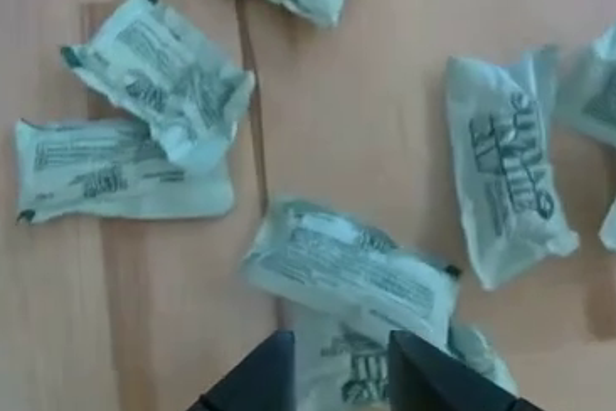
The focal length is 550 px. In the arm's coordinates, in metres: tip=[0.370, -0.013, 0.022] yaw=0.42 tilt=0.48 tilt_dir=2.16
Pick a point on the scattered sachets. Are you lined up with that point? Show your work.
Scattered sachets: pixel (345, 268)
Where the gripper would land: (352, 355)
Offset right in the picture ≈ -0.002 m
Offset up in the picture ≈ 0.021 m
Picture right, in the arm's axes = (cos(yaw), sin(yaw)) = (cos(0.42), sin(0.42)) = (0.913, 0.408)
Picture up, in the arm's axes = (-sin(yaw), cos(yaw)) = (-0.408, 0.913)
Move = offset right · picture right + offset up · picture up = -0.002 · (0.913, 0.408) + 0.021 · (-0.408, 0.913) = (-0.010, 0.018) m
New position = tip + move = (0.370, -0.013) + (-0.010, 0.018) = (0.360, 0.005) m
Distance to move = √((-0.010)² + 0.018²) = 0.021 m
Lined up (within 0.02 m)? 0.021 ≥ 0.02, so no
